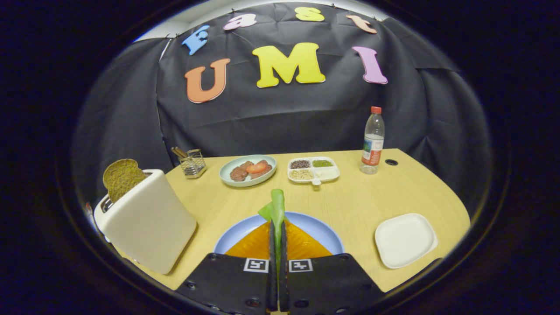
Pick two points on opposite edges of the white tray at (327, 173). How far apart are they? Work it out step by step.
Actual size ≈ 16.6 cm
Edges: (287, 171), (339, 171)
Size in pixels = 339 - 287 = 52 px
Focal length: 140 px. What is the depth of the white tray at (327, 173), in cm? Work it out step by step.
Depth = focal length × actual size / size in pixels = 140 × 16.6 / 52 = 44.7 cm
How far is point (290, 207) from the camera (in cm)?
29.7
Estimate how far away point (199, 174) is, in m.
0.470
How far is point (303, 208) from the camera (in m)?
0.288
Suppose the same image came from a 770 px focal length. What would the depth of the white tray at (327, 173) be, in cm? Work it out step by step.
Depth = focal length × actual size / size in pixels = 770 × 16.6 / 52 = 245.8 cm
